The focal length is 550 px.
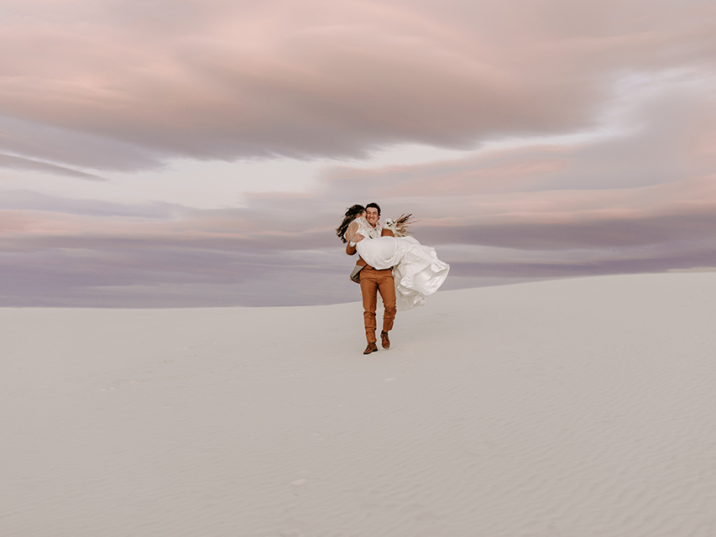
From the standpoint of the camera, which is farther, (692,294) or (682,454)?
(692,294)

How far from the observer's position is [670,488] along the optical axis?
408 centimetres

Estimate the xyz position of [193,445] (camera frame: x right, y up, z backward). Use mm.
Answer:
(-1707, -1846, -5779)

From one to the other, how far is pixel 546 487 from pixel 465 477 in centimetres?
63

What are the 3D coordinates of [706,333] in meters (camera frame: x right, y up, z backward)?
(6.07, -1.14, -9.47)

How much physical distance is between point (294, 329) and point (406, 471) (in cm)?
1032

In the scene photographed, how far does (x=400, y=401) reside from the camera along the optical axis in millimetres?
6699

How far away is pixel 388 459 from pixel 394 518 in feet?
3.56

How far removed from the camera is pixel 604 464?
14.9 feet

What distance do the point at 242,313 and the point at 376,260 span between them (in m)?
11.9

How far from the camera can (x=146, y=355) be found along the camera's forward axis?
1229cm

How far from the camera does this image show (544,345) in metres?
9.34

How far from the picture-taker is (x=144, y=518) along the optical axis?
4.16 meters

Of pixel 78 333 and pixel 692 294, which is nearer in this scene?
pixel 692 294

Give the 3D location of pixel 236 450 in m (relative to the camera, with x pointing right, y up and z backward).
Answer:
(-1.20, -1.80, -5.50)

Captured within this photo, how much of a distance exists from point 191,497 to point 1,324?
1797 cm

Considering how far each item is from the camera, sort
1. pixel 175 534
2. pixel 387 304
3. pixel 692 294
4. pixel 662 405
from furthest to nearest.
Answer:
pixel 692 294 → pixel 387 304 → pixel 662 405 → pixel 175 534

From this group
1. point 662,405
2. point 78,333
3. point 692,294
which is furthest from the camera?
point 78,333

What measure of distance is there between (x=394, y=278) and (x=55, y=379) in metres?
6.44

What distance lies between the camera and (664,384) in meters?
6.73

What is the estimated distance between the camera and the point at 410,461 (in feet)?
15.9

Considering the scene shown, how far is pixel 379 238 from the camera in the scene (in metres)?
9.59

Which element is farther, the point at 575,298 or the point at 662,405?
the point at 575,298
